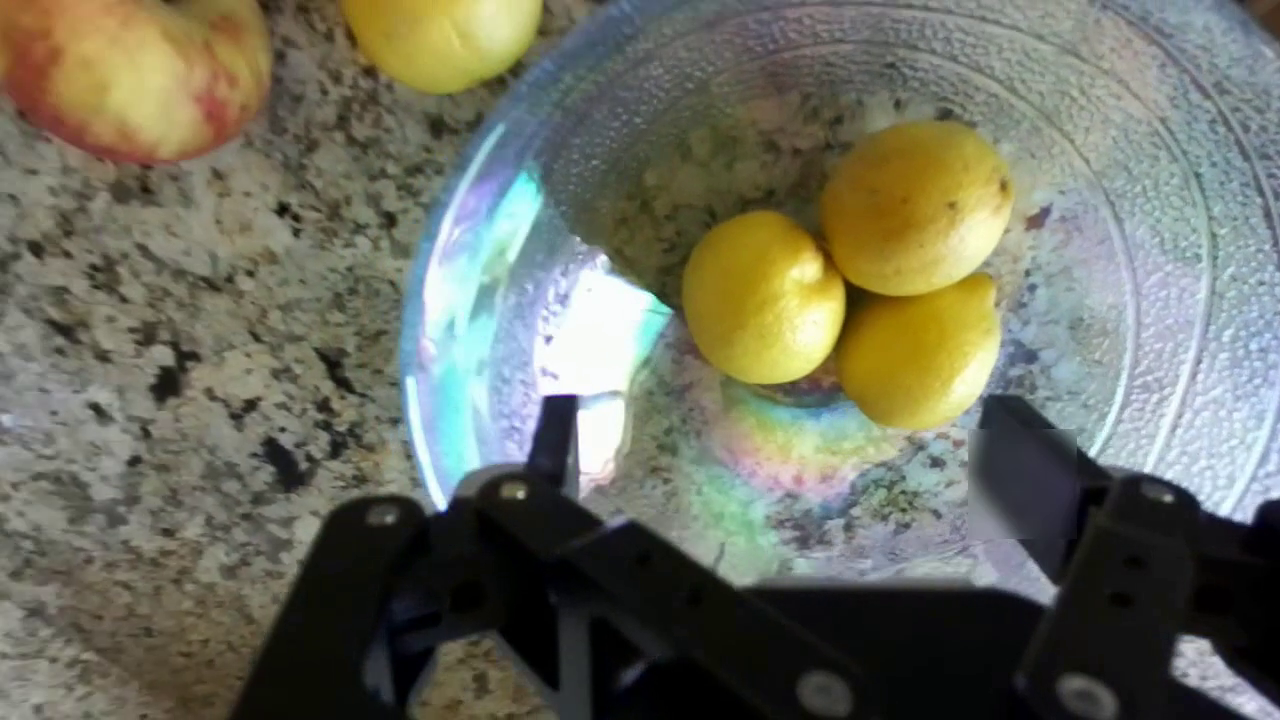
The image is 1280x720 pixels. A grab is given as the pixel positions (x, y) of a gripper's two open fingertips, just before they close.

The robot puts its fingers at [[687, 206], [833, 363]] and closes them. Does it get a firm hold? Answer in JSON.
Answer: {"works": true}

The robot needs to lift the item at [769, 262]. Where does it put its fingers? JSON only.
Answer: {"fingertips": [[755, 161], [889, 332]]}

